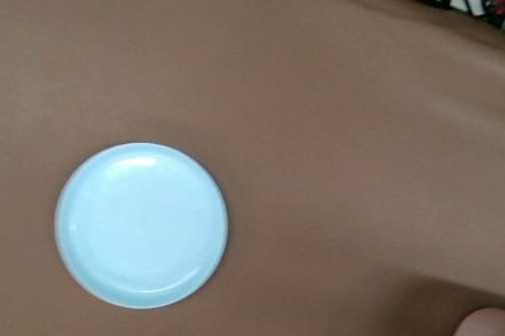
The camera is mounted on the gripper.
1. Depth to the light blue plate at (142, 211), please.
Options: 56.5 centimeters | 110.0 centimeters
56.5 centimeters
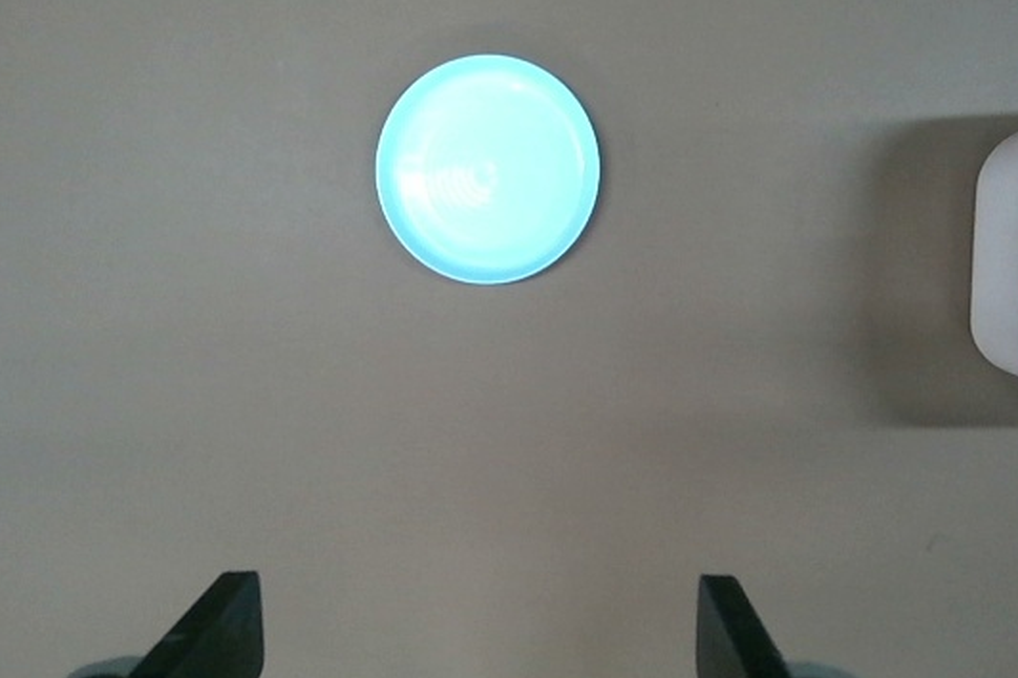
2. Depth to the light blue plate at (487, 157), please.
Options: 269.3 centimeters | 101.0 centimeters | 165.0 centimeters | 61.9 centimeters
61.9 centimeters
